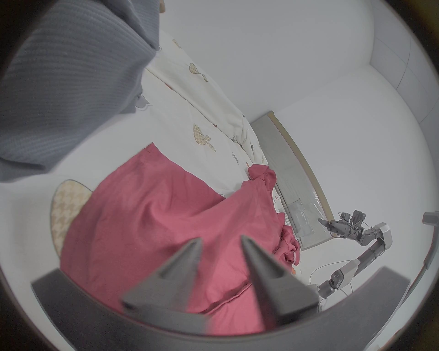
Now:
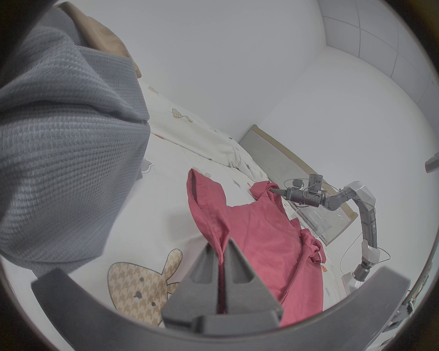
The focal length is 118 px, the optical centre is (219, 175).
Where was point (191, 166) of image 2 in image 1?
[193, 123]
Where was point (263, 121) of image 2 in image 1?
[281, 111]
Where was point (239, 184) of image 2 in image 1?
[237, 159]
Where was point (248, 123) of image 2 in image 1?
[264, 108]
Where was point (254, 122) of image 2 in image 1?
[271, 109]
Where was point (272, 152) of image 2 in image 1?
[280, 144]
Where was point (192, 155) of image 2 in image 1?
[198, 115]
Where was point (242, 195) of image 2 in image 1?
[238, 170]
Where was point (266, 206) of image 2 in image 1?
[260, 190]
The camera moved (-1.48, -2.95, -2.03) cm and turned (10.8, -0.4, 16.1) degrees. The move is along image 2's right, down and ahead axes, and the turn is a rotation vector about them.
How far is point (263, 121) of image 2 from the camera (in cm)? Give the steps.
Match in image 1: (281, 111)
Lens distortion: too large to triangulate
Estimated depth: about 146.4 cm
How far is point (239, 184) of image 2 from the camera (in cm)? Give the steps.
Match in image 1: (237, 159)
Lens distortion: small
With the camera's turn undone = (237, 159) rotated by (-10.8, 0.4, -16.1) degrees = (236, 177)
Parallax in y = 177 - 184 = -7 px, too small to triangulate
Estimated depth: about 46.7 cm
